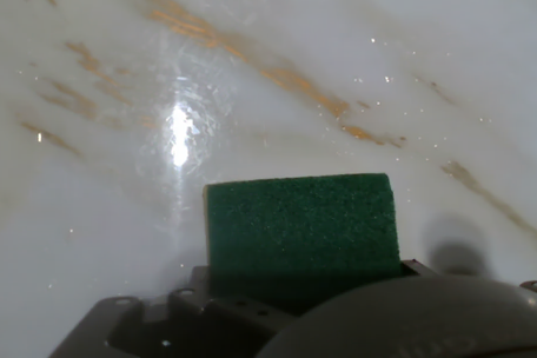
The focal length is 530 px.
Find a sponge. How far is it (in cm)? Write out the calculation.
Position in the image: (302, 230)
Opposite edges: (209, 251), (396, 236)
Size in the image = sqrt((396 - 209)^2 + (251 - 236)^2) = 188 px
True size: about 5.2 cm
Distance = focal length * true size / size in the image = 530 * 5.2 / 188 = 14.7 cm
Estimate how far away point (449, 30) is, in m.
0.24
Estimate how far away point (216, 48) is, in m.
0.24
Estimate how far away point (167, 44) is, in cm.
23.6
